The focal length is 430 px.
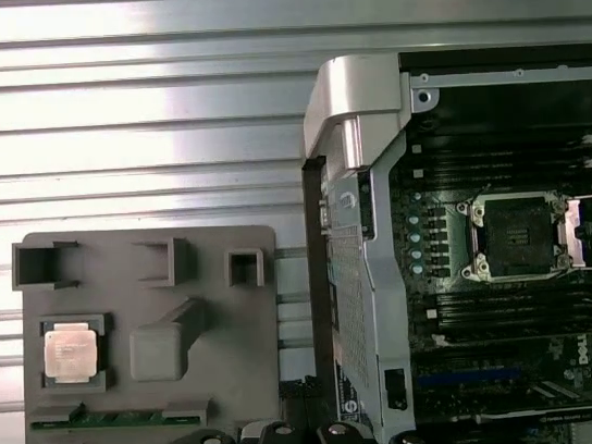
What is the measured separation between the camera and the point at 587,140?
0.369 m

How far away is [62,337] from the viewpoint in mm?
344

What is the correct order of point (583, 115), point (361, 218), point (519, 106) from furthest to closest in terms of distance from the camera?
point (583, 115)
point (519, 106)
point (361, 218)

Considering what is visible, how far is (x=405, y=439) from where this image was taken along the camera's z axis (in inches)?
4.29

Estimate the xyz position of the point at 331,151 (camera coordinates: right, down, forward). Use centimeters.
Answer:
(2.4, -4.9, 30.3)

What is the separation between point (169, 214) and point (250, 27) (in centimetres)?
18.3

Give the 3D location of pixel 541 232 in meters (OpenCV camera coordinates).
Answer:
(0.209, 0.009, 0.375)

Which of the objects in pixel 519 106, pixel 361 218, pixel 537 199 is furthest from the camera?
pixel 537 199

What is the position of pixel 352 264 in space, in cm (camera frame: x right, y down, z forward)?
(3.3, 2.6, 25.9)

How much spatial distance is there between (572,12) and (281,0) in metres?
0.269

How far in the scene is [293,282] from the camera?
1.251 ft

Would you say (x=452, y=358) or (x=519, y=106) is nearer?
(x=519, y=106)

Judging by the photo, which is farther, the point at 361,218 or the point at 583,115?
the point at 583,115

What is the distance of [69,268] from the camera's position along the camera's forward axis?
1.189 feet

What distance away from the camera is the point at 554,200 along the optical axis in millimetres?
375

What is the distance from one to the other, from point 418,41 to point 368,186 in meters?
0.232

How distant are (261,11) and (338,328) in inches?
11.20

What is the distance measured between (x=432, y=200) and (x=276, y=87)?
6.63 inches

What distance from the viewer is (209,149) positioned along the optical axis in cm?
38.2

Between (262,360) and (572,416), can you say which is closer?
(572,416)

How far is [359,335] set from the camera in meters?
0.251

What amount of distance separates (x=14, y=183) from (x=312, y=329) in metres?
0.291

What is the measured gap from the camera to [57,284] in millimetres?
329
